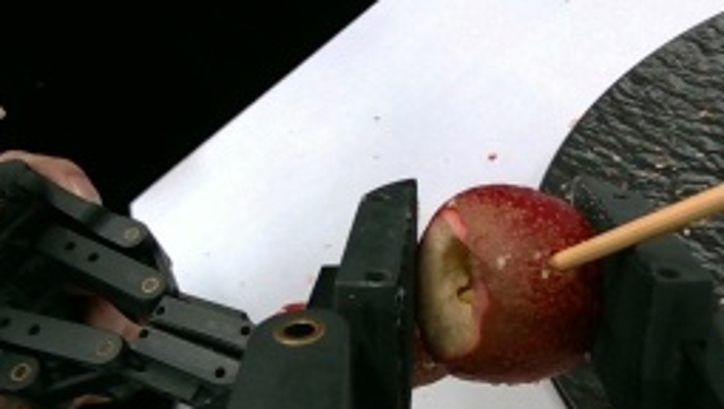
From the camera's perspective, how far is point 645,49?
11.01 inches

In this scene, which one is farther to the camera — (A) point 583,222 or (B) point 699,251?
(B) point 699,251

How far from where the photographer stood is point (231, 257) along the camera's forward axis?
0.386m

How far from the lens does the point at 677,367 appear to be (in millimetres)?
71

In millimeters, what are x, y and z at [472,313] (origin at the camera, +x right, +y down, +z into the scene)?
(16, 15, 86)

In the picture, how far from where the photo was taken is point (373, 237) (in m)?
0.087

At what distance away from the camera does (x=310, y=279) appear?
0.322m

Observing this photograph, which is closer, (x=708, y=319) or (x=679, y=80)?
(x=708, y=319)

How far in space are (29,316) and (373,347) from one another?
0.495 ft

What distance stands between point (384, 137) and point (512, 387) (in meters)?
0.193

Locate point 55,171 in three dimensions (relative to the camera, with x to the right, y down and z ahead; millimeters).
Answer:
(-103, -11, 226)

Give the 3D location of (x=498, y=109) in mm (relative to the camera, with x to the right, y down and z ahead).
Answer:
(72, -50, 320)

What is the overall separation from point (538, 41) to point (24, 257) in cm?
26.6

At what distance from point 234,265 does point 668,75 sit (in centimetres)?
25.8

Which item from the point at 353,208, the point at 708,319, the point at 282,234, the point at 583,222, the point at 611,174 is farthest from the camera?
the point at 282,234

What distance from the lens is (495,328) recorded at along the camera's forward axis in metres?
0.085

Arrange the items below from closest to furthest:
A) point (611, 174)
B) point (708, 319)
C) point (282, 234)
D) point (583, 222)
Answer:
point (708, 319)
point (583, 222)
point (611, 174)
point (282, 234)

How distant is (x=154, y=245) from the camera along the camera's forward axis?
20.8 cm

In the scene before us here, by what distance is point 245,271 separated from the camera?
36.4cm

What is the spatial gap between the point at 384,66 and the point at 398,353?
1.225 ft

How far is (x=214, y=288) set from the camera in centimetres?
37.2

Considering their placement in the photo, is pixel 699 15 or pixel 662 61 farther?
pixel 699 15

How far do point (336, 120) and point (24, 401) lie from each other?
10.60 inches
